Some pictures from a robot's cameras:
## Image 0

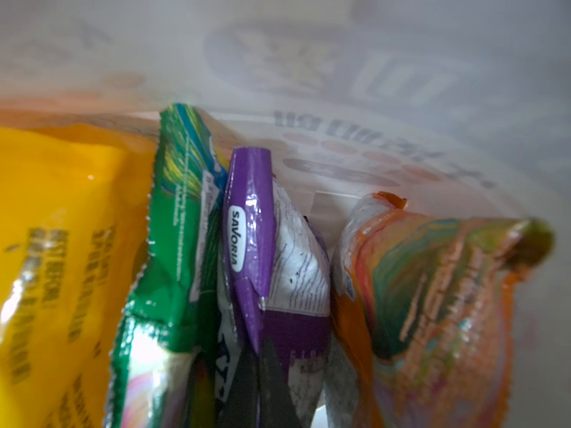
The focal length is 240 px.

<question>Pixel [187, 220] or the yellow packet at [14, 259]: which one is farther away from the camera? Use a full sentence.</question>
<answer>As for pixel [187, 220] and the yellow packet at [14, 259], the farther away is pixel [187, 220].</answer>
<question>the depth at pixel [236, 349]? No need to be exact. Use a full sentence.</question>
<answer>Along the camera's viewing axis, pixel [236, 349] is 9 cm out.</answer>
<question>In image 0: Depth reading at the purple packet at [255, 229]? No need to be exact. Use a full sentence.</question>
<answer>The purple packet at [255, 229] has a depth from the camera of 9 cm.</answer>
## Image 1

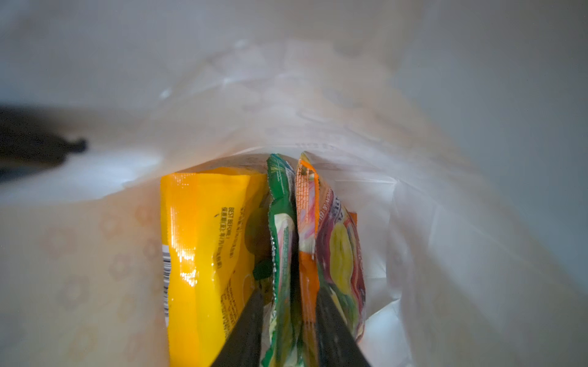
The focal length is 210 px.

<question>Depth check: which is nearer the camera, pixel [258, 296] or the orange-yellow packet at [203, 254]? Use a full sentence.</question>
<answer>Of pixel [258, 296] and the orange-yellow packet at [203, 254], the shallower in depth is pixel [258, 296].</answer>
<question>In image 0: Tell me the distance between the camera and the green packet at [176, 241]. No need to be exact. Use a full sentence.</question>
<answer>The picture puts the green packet at [176, 241] at a depth of 7 cm.</answer>
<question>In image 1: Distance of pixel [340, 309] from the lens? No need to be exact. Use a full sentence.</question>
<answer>Along the camera's viewing axis, pixel [340, 309] is 10 cm out.</answer>
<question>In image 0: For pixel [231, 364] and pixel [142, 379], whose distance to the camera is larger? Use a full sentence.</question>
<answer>Of pixel [231, 364] and pixel [142, 379], the one farther from the camera is pixel [231, 364].</answer>
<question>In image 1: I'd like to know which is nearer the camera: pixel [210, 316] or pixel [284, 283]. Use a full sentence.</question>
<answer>Comparing how far pixel [210, 316] and pixel [284, 283] are from the camera, the nearer is pixel [284, 283].</answer>
